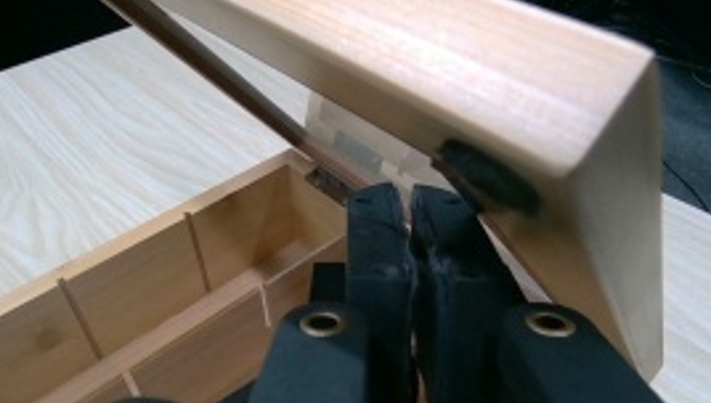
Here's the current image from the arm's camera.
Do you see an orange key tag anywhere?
No.
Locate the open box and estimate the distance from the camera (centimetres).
120,314, 31.4 centimeters
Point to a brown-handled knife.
Not visible.
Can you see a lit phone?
No.
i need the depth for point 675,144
160.8 centimeters.
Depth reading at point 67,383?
31.2 centimeters.
